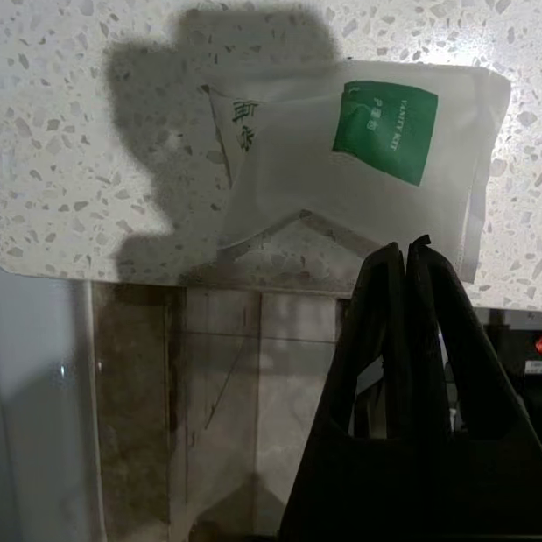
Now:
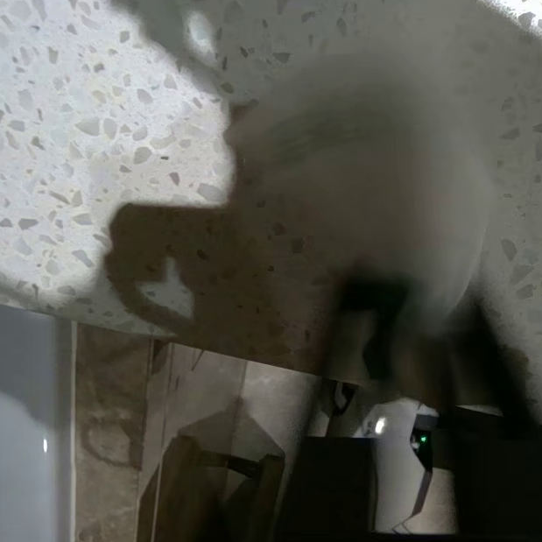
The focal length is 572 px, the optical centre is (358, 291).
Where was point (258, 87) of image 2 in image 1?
[241, 72]
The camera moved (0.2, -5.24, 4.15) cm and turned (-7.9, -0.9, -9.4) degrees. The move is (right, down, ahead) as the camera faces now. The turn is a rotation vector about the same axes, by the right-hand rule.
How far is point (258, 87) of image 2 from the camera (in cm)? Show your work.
Same point in image 1: (241, 72)
Lens distortion: small
Without the rotation = (241, 72) rotated by (7.9, 0.9, 9.4) degrees = (289, -40)
Parallax in y = -40 - 87 = -127 px
Pixels from centre = -40 - 291 = -331 px
Depth = (focal length * move down - pixels from centre * move ahead) / parallax = (572 * (-5.24) - (-331) * 4.15) / (-127) = (-2997.28 - (-1373.65)) / (-127) = -1623.63 / (-127) = 12.8 cm
